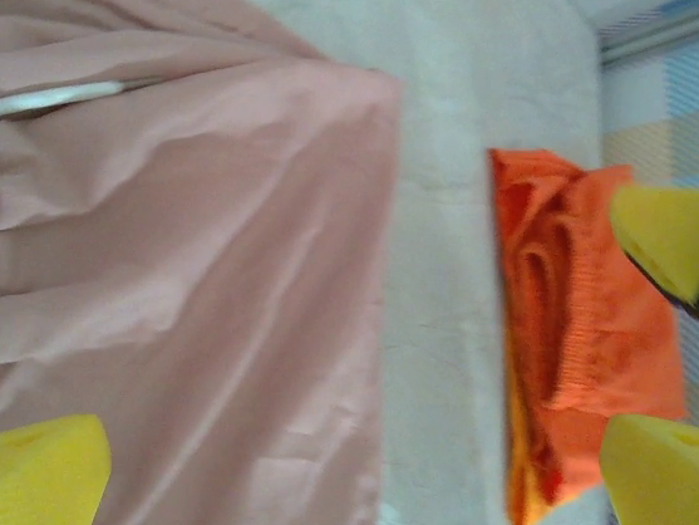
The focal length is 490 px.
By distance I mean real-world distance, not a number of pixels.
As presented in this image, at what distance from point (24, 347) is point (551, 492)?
41.9cm

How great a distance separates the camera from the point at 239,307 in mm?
225

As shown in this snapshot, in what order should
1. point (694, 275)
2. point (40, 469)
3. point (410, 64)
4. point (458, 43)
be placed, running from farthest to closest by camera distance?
point (458, 43), point (410, 64), point (694, 275), point (40, 469)

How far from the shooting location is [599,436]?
45.1 centimetres

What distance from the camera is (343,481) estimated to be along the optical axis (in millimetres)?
253

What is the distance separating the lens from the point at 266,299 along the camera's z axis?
23.5 centimetres

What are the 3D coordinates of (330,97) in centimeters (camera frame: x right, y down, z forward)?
(-1.0, -9.2, 27.2)

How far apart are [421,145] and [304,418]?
0.764 ft

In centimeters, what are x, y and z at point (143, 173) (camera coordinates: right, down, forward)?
(-8.4, -3.6, 20.1)

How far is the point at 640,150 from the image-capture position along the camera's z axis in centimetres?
68.2

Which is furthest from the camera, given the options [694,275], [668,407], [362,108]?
[668,407]

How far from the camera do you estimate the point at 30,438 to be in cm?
8.0

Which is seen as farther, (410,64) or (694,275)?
(410,64)

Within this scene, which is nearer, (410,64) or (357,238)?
(357,238)

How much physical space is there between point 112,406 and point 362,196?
0.548 ft

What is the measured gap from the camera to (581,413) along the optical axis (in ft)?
1.455

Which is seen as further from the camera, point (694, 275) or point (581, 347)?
point (581, 347)

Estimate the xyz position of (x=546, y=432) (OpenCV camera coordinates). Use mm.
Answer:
(169, 146, 422)

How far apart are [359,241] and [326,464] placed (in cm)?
11.8

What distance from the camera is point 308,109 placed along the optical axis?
10.38 inches

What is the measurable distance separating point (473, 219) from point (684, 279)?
20.9 cm

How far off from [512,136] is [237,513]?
0.422m

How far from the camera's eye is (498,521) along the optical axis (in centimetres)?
42.2
